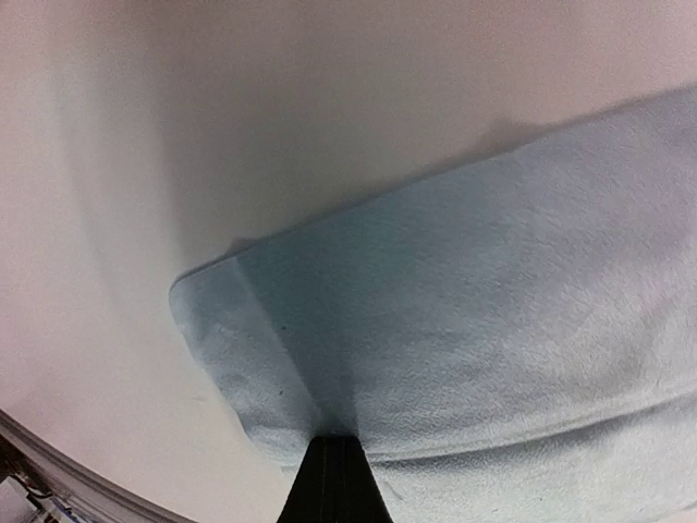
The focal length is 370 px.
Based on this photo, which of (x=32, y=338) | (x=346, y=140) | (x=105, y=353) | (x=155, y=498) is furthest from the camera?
(x=155, y=498)

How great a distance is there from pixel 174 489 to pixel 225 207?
153 millimetres

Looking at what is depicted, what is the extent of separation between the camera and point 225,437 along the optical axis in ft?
0.35

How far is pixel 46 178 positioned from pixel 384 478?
131mm

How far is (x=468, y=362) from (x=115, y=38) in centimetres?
10.2

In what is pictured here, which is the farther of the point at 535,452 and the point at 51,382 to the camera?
the point at 51,382

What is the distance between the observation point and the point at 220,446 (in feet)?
0.36

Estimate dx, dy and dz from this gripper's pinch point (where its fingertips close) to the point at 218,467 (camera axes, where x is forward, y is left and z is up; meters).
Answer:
(0.026, 0.045, -0.024)

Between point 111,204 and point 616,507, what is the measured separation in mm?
168

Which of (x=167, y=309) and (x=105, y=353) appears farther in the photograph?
(x=105, y=353)

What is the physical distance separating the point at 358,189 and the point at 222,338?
0.163 ft

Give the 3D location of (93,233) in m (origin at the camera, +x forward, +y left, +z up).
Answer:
(0.088, 0.069, 0.008)

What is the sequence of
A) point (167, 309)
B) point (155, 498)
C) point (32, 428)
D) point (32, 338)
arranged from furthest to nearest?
point (32, 428) → point (155, 498) → point (32, 338) → point (167, 309)

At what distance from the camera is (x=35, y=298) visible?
116 millimetres

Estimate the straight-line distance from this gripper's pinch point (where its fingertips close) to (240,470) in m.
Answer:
0.05

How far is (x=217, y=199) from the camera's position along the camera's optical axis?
0.236ft

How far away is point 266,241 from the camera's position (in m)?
0.07

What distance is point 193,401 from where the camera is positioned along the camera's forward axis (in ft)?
0.34

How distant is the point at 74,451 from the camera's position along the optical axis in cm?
18.7

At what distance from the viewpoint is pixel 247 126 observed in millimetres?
64

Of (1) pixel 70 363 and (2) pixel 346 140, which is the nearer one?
(2) pixel 346 140

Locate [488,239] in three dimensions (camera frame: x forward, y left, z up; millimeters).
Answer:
(58, -24, 4)

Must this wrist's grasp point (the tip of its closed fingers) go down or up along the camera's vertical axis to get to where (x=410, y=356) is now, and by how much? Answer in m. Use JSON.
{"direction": "up", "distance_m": 0.034}

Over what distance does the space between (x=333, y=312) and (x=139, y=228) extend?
51mm

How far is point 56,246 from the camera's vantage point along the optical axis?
9.7 centimetres

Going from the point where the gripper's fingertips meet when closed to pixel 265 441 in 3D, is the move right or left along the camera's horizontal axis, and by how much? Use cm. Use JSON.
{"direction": "left", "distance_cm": 2.2}

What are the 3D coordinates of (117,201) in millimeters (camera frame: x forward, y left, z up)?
(80, 55, 15)
